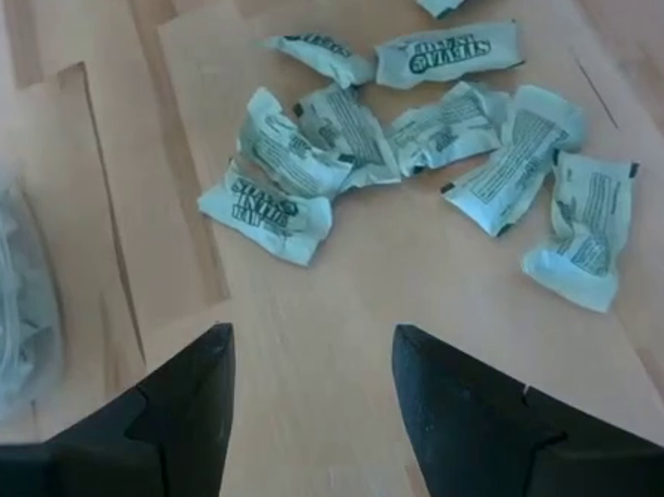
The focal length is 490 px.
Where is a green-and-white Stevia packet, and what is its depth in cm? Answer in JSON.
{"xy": [431, 55], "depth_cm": 20.2}
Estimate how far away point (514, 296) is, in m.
0.175
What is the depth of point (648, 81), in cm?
18.5
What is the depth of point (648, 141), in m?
0.179
